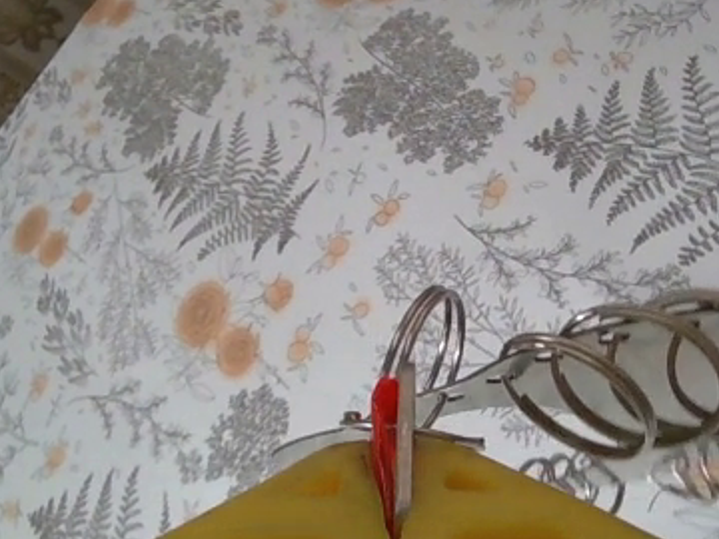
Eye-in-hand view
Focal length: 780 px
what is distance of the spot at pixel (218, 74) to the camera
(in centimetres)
55.3 centimetres
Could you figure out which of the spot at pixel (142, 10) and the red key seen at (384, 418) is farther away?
The spot at pixel (142, 10)
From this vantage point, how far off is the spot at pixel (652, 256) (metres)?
0.338 metres
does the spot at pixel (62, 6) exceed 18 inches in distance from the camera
Yes
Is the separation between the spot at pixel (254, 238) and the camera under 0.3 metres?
No
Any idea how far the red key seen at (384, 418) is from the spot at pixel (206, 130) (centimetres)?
47.3 centimetres
